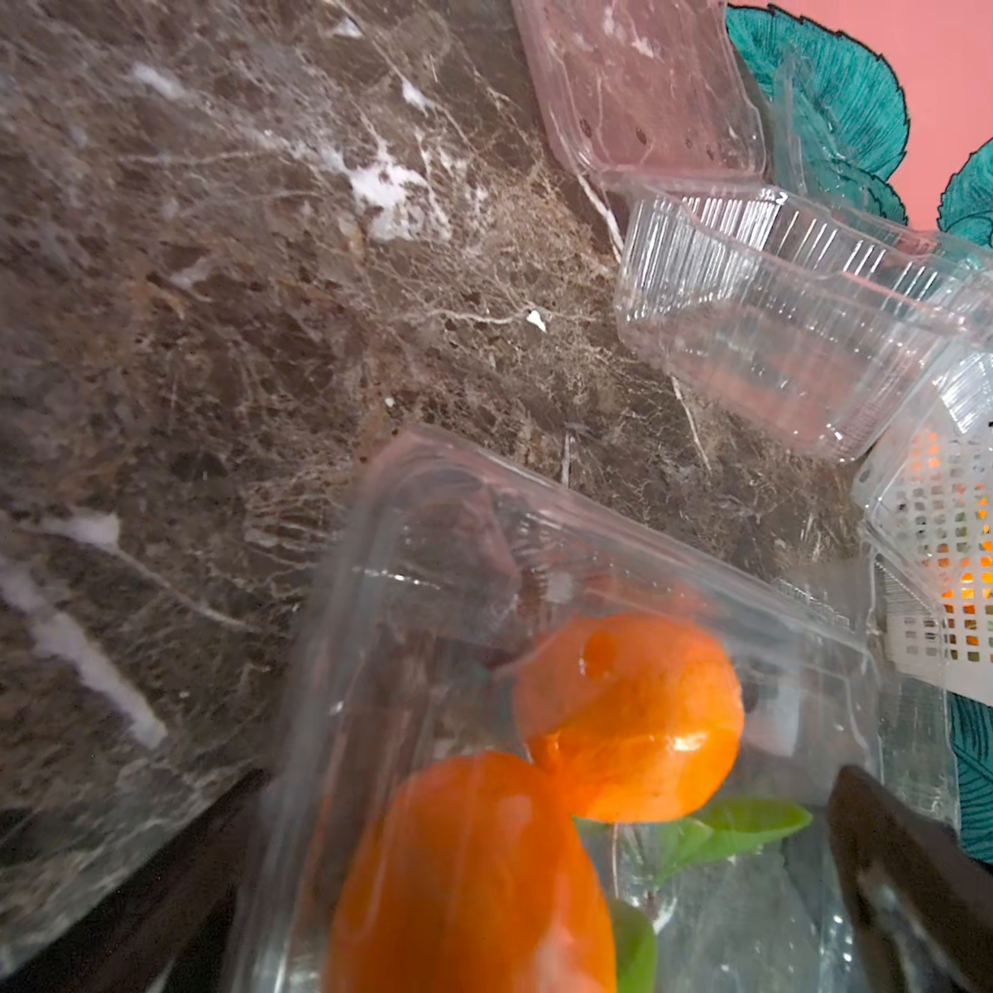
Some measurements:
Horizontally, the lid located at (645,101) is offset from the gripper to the right.
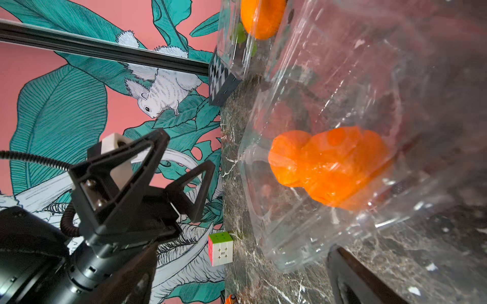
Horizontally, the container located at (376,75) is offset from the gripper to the right.
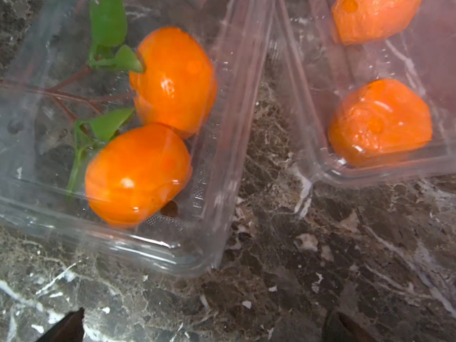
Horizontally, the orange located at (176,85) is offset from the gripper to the left.
